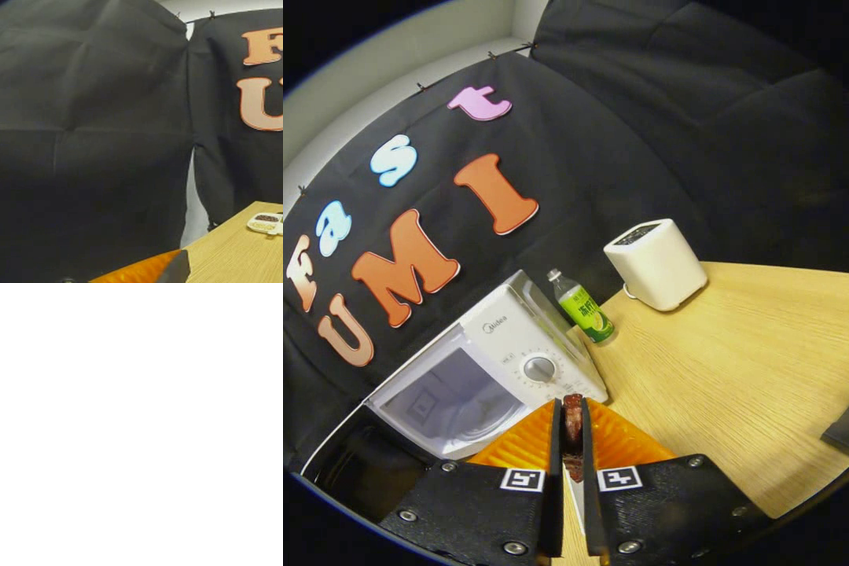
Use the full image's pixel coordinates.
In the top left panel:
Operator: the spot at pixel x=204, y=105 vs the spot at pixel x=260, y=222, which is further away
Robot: The spot at pixel x=204, y=105.
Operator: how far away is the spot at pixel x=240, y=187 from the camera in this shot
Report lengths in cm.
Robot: 98.6 centimetres.
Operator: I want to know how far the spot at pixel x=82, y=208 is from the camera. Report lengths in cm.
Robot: 70.4 centimetres.
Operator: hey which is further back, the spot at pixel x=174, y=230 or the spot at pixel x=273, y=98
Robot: The spot at pixel x=174, y=230.
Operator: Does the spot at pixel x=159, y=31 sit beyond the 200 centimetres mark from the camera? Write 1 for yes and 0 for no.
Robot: 0
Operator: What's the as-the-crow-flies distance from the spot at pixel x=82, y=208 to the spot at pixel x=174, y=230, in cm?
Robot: 56.6 centimetres.
